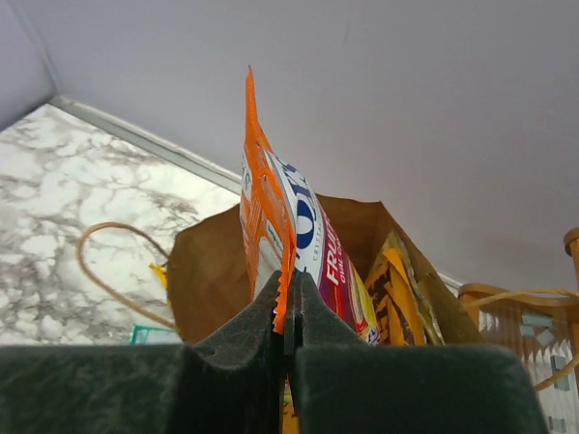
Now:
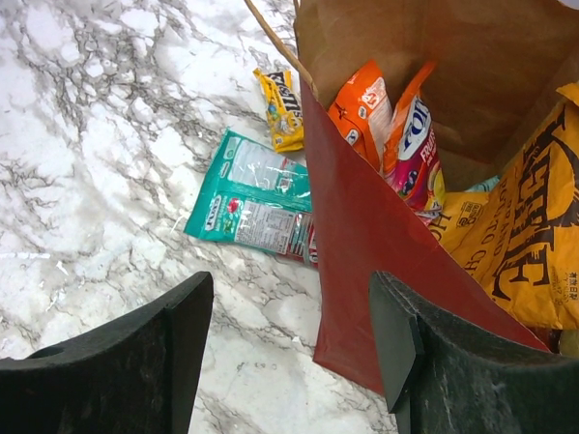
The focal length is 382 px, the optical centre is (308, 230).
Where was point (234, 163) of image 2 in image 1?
hidden
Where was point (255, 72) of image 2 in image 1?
[151, 266]
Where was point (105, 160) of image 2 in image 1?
hidden
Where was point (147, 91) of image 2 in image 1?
[54, 307]
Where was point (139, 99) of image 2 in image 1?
[47, 316]
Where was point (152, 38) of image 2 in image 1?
[53, 258]
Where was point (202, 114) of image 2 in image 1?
[109, 314]
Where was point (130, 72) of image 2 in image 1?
[35, 294]
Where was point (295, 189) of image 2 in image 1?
hidden
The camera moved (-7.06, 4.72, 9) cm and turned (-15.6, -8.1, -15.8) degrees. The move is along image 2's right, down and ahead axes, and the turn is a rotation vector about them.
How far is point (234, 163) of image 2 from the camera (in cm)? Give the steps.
Same point in image 1: hidden, so can't triangulate
Estimated depth ≈ 44.3 cm
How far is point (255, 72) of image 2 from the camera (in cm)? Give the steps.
Same point in image 1: (151, 266)
Lens distortion: small
Corrected for the turn = (151, 266) rotated by (15.6, 8.1, 15.8) degrees = (218, 127)
Parallax in y = 127 − 72 = 55 px
Pixels from centre = 127 − 230 = -103 px
Depth = (focal length × move down − pixels from centre × move ahead) / parallax = (382 × 4.72 − (-103) × 9) / 55 = (1803.04 − (-927)) / 55 = 2730.04 / 55 = 49.6 cm
